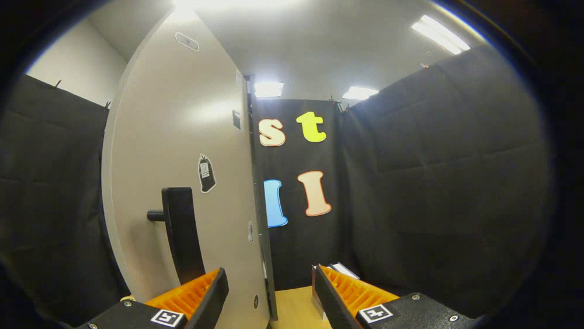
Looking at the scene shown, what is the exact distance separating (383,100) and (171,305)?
1.27m

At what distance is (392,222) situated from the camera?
867 millimetres

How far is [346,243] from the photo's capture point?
42.58 inches

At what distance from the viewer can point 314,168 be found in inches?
49.54

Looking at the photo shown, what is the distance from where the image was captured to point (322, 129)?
1383 millimetres

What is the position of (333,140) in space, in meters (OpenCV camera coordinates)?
(0.297, -0.202, 1.355)

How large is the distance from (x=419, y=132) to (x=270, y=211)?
38.27 inches

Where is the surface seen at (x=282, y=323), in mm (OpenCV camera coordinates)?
(-13, 629, 442)

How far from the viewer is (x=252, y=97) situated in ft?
1.61

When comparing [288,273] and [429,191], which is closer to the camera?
[429,191]

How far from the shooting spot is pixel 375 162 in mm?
1062

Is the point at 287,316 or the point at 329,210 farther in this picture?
the point at 329,210

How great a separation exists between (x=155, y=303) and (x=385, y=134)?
1176mm

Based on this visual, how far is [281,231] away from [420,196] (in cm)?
81.3

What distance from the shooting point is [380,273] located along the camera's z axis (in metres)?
0.81

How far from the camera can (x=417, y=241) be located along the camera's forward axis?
69.8 centimetres

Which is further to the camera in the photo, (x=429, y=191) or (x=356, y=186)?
(x=356, y=186)
